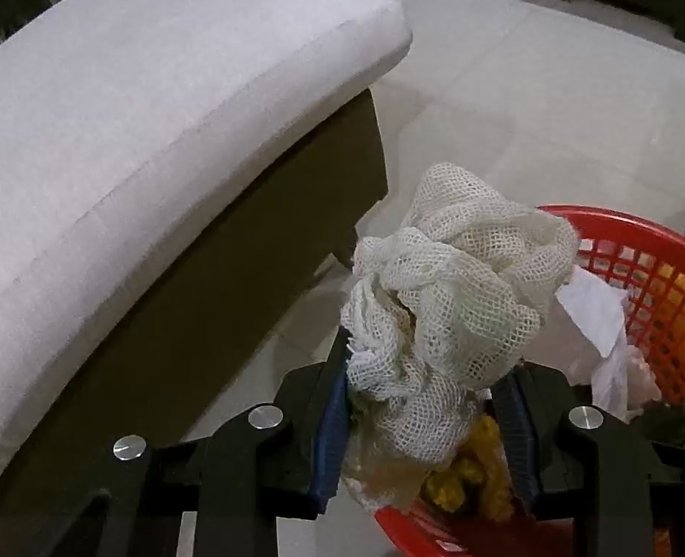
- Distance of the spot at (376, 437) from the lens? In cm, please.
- Its depth is about 10.1cm.
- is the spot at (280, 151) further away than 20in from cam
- Nope.
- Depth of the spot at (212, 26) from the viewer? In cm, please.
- Estimated at 38.6cm.
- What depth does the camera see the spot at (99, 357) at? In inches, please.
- It's about 13.6in away.
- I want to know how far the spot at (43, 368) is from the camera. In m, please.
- Close to 0.271m.
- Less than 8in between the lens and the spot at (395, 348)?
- Yep.
